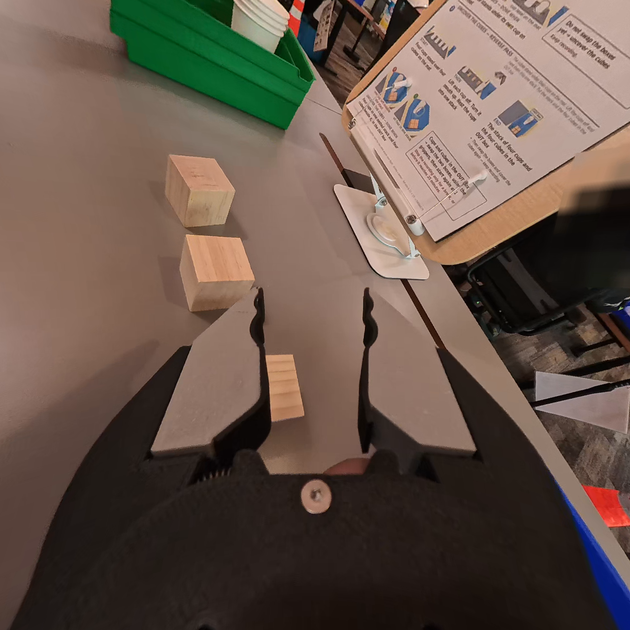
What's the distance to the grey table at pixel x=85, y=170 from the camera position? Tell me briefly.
Around 272 millimeters.

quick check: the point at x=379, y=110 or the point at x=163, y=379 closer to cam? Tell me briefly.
Should be the point at x=163, y=379.

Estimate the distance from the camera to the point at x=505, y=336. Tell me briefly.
Looks like 2375 millimeters.

